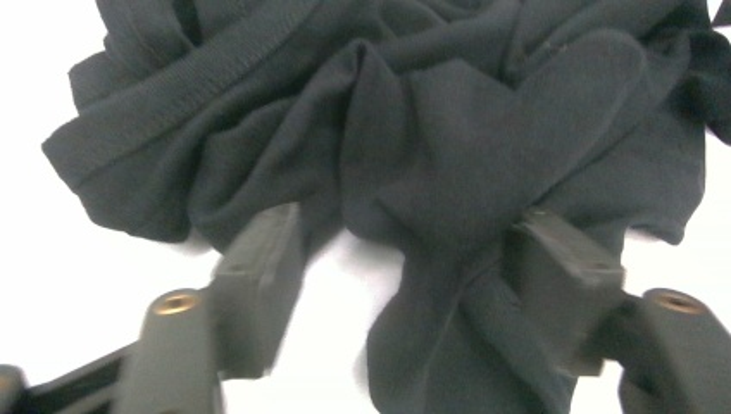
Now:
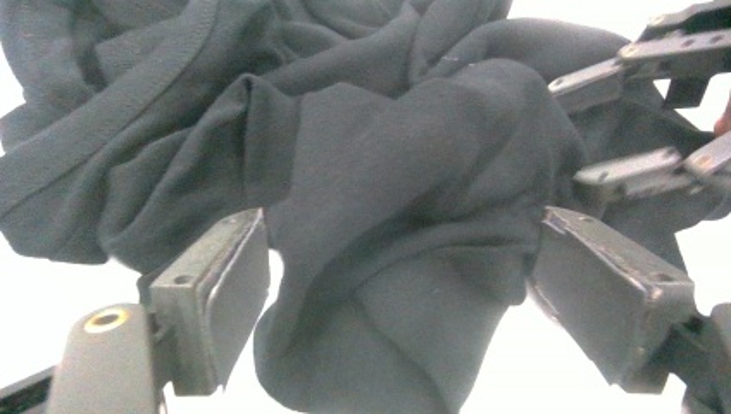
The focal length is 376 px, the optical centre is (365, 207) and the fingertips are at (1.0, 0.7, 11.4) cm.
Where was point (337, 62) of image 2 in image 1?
[439, 43]
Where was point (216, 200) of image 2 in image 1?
[311, 183]
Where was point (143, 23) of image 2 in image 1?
out of view
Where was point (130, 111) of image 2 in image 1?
[233, 71]
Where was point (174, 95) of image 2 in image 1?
[281, 59]
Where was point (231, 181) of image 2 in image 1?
[325, 164]
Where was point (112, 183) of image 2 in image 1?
[211, 153]
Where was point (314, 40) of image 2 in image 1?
[413, 18]
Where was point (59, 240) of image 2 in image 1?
[145, 213]
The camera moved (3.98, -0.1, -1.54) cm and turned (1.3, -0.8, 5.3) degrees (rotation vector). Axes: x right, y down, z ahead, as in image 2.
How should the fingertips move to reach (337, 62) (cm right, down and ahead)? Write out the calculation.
Match in image 1: (439, 43)
Lens distortion: small
Corrected for the turn = (439, 43) rotated by (-1.3, 0.8, -5.3) degrees = (429, 46)
Disparity in x = 429 − 337 = 92 px
Pixels from centre = 429 − 365 = 64 px
Depth = (focal length × move right − pixels from centre × move ahead) ÷ disparity = (376 × 3.98 − 64 × (-1.54)) ÷ 92 = (1496.48 − (-98.56)) ÷ 92 = 1595.04 ÷ 92 = 17.3 cm
Right of the camera = (x − centre x) × depth ÷ focal length = (337 − 365) × 17.3 ÷ 376 = -1.3 cm
Down from the camera = (y − centre y) × depth ÷ focal length = (62 − 207) × 17.3 ÷ 376 = -6.7 cm
From the fingertips = (right, down, depth) − fingertips = (-1.3, -6.7, 17.3) − (1.0, 0.7, 11.4) = (-2.3, -7.4, 5.9) cm
Between the fingers? no
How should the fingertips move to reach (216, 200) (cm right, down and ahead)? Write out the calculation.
Match in image 1: (311, 183)
Lens distortion: small
Corrected for the turn = (311, 183) rotated by (-1.3, 0.8, -5.3) degrees = (315, 196)
Disparity in x = 315 − 216 = 99 px
Pixels from centre = 315 − 365 = -50 px
Depth = (focal length × move right − pixels from centre × move ahead) ÷ disparity = (376 × 3.98 − (-50) × (-1.54)) ÷ 99 = (1496.48 − 77) ÷ 99 = 1419.48 ÷ 99 = 14.3 cm
Right of the camera = (x − centre x) × depth ÷ focal length = (216 − 365) × 14.3 ÷ 376 = -5.7 cm
Down from the camera = (y − centre y) × depth ÷ focal length = (200 − 207) × 14.3 ÷ 376 = -0.3 cm
From the fingertips = (right, down, depth) − fingertips = (-5.7, -0.3, 14.3) − (1.0, 0.7, 11.4) = (-6.7, -1.0, 2.9) cm
Between the fingers? no
